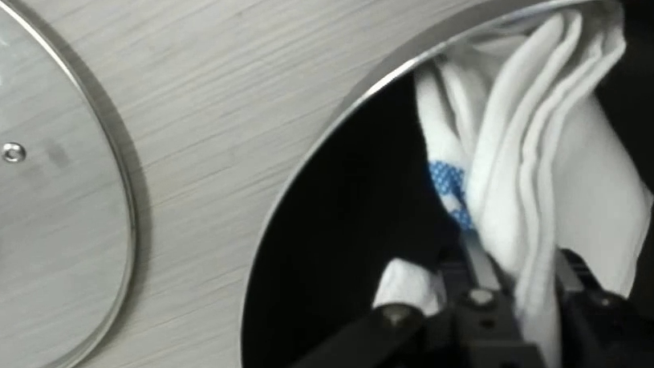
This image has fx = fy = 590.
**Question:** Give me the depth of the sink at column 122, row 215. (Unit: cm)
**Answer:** not in the image

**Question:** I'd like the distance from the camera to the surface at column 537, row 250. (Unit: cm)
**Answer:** 15 centimeters

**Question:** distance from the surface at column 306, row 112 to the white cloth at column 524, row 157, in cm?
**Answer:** 14 centimeters

